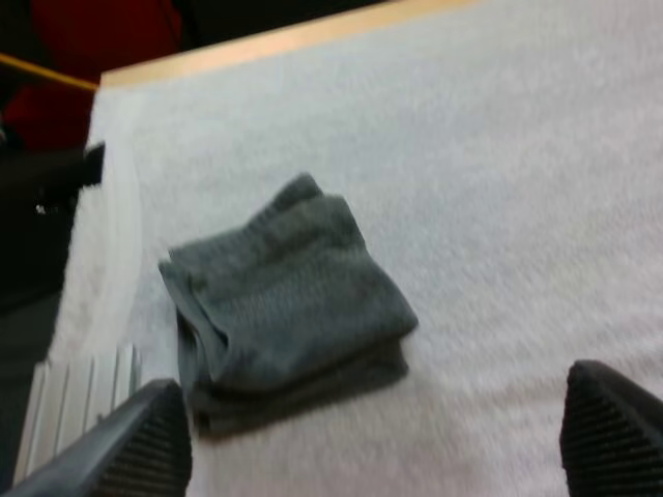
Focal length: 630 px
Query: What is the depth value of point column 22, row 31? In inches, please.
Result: I'd say 48.6 inches.
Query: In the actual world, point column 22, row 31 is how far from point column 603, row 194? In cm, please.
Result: Around 117.2 centimetres.
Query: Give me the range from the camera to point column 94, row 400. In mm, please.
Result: 449 millimetres.
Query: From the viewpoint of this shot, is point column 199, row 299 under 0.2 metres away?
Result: Nope.
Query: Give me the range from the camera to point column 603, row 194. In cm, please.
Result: Maybe 51.5 centimetres.
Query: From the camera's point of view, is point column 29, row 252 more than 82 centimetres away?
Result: Nope.
